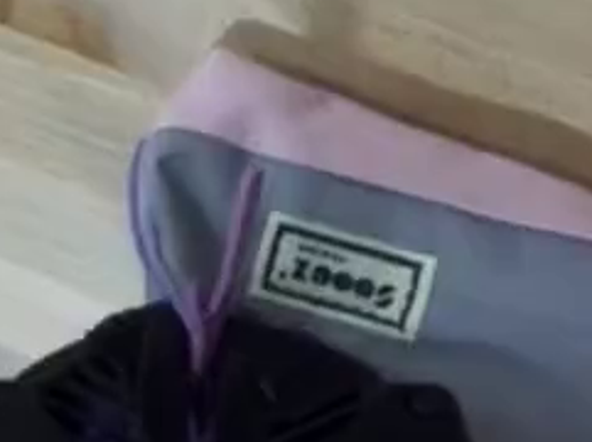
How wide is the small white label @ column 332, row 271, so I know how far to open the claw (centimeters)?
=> 1.9 centimeters.
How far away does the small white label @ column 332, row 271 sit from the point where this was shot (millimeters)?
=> 201 millimeters.
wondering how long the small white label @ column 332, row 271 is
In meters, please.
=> 0.039 meters.
